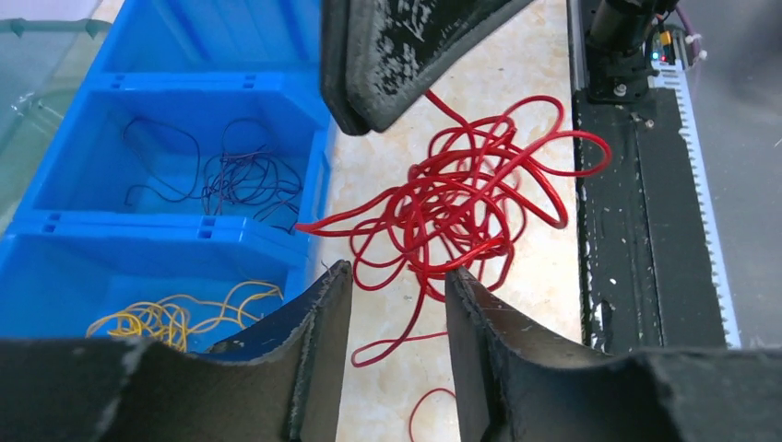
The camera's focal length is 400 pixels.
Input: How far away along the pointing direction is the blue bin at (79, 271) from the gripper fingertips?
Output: 124 millimeters.
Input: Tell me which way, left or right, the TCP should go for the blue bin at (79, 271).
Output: Left.
